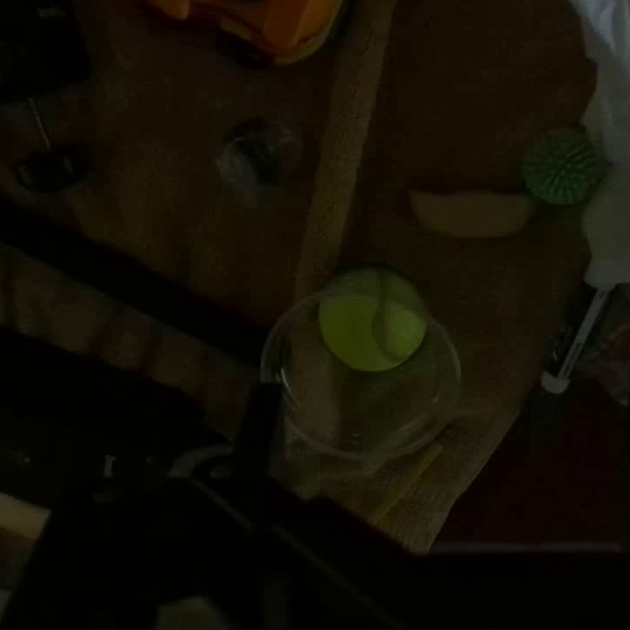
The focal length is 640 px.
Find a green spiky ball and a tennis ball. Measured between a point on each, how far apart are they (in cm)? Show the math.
Green spiky ball: pixel (565, 164), depth ≈ 31.8 cm
Tennis ball: pixel (371, 320), depth ≈ 34.3 cm
Difference in the image plane ≈ 12.3 cm
Depth difference = 34.3 - 31.8 = 2.5 cm
Distance = √(difference in the image plane² + depth difference²) = √(12.3² + 2.5²) = 12.6 cm
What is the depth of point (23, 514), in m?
1.615
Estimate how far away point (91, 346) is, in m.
0.447
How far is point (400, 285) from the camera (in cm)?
34.7
